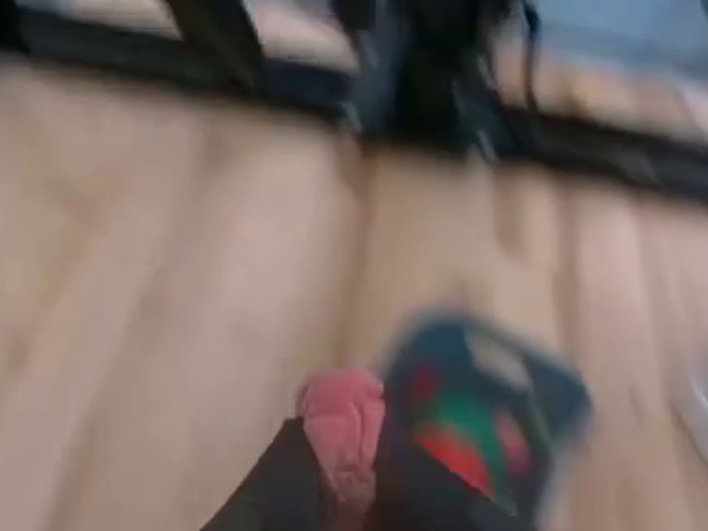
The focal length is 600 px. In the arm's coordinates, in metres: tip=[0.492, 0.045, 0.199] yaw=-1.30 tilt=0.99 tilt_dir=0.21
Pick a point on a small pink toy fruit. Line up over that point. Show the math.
Small pink toy fruit: at (342, 428)
Spot straight below the gripper: (341, 438)
Error right in the picture ~ -0.002 m
Error up in the picture ~ -0.004 m
Picture right, in the arm's axes = (cos(yaw), sin(yaw)) = (cos(-1.30), sin(-1.30)) = (0.267, -0.964)
Picture up, in the arm's axes = (-sin(yaw), cos(yaw)) = (0.964, 0.267)
Move = error right * picture right + error up * picture up = -0.002 * (0.267, -0.964) + (-0.004) * (0.964, 0.267) = (-0.004, 0.001) m
New position = tip + move = (0.492, 0.045) + (-0.004, 0.001) = (0.488, 0.046) m
Length of the move = sqrt((-0.004)**2 + 0.001**2) = 0.004 m
Lined up to begin with (within 0.02 m)? 0.004 < 0.02, so yes
